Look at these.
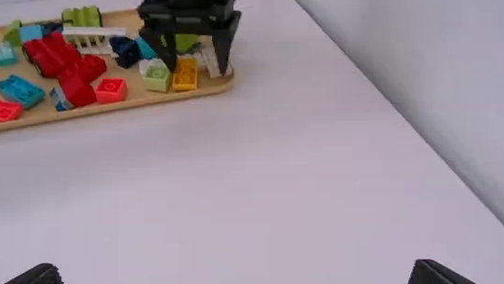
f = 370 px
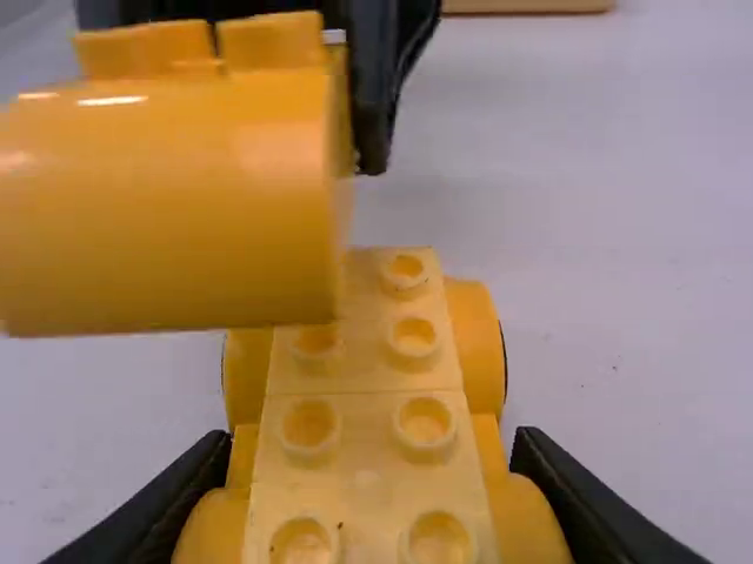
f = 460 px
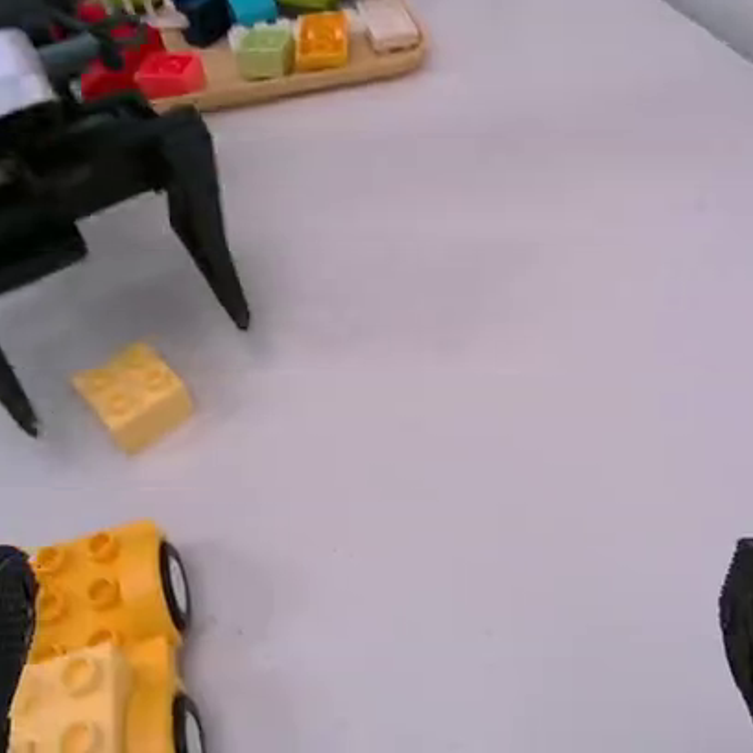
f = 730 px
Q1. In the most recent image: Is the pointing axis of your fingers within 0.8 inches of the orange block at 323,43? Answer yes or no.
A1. No

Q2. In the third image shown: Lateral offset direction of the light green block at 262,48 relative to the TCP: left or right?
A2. left

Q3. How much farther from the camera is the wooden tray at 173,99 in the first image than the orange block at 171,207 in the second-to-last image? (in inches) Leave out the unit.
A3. 18.0

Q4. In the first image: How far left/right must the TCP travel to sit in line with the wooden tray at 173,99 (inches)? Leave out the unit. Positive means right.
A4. -3.4

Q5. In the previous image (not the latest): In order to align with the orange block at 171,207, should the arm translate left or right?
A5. left

